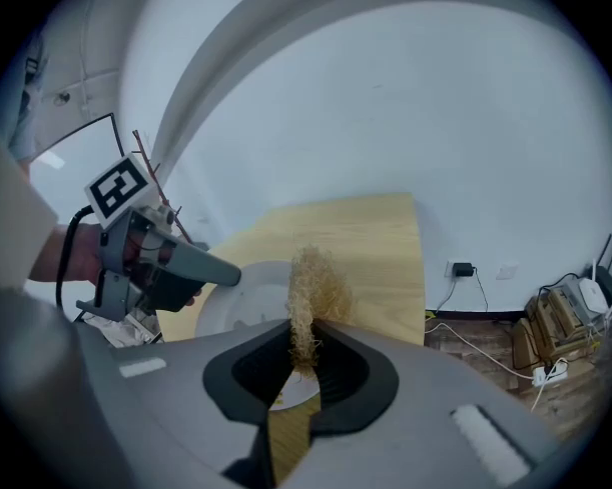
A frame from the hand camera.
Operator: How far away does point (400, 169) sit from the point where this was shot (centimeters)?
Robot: 38.0cm
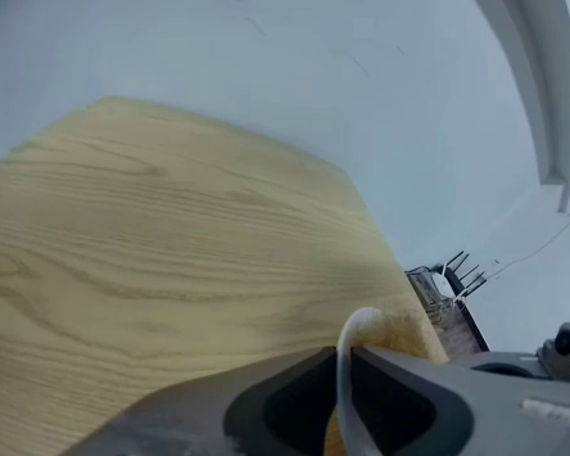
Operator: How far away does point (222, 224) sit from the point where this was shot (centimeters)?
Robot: 19.6cm
